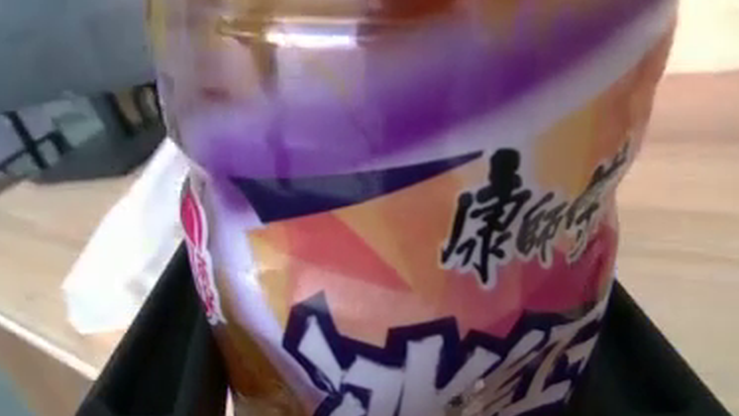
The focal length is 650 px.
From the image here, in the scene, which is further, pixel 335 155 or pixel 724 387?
pixel 724 387

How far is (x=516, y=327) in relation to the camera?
2.99 inches

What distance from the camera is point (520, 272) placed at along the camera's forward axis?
0.239 ft

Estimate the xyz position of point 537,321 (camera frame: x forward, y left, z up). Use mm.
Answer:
(77, -20, -14)

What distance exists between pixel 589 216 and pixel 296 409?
43 millimetres

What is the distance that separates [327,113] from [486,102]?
15mm

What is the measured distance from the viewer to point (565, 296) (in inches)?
3.05

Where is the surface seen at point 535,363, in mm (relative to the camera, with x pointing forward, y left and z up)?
(81, -20, -19)

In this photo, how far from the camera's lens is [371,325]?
0.07m

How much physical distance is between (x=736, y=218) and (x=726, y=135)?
10.1 centimetres

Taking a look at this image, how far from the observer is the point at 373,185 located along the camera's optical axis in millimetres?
65

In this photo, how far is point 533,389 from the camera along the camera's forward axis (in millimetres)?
83

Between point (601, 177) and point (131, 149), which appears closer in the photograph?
point (601, 177)

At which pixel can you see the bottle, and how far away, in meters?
(422, 228), 0.068 meters

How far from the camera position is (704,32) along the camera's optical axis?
595mm

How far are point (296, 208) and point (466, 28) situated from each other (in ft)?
0.08

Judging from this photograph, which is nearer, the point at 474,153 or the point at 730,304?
the point at 474,153

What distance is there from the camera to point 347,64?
60 millimetres
